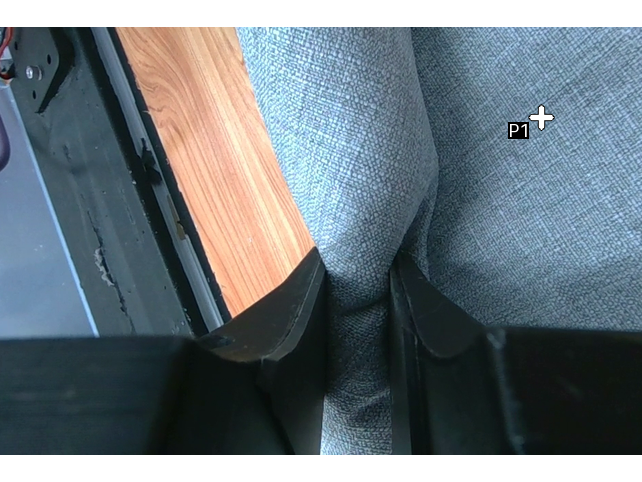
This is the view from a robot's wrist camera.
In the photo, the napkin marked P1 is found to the right of the gripper.
